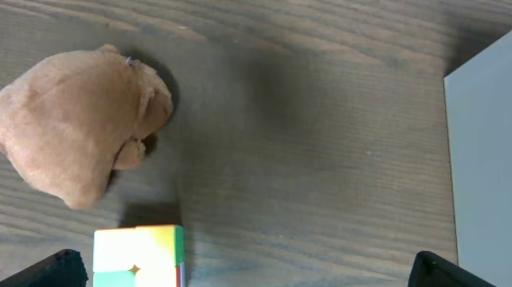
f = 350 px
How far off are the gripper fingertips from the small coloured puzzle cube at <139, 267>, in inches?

approx 5.1 in

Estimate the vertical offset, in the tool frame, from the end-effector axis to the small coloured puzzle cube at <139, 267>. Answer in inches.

3.2 in down.

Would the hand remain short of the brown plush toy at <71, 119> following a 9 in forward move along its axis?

no

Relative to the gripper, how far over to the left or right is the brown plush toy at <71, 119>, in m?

0.096 m to the left.

